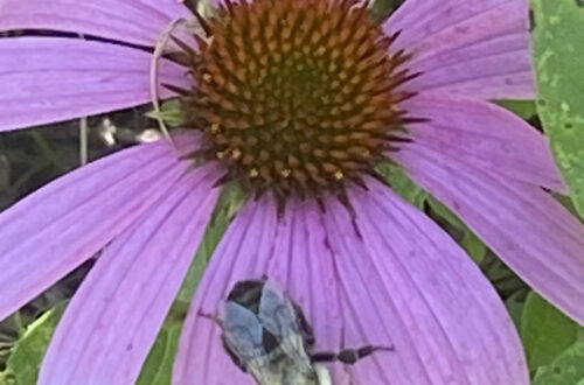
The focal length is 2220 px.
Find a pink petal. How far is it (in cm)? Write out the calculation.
Pixel: (485, 138)
Edge pixels: (404, 103), (567, 188)
Apparent size = √((567 - 404)² + (188 - 103)²) = 184 px
Physical size ≈ 2.1 cm
Depth = focal length × physical size / apparent size = 2220 × 2.1 / 184 = 25.3 cm
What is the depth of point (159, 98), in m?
0.254
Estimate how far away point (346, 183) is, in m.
0.256
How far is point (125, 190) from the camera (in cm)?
25.0
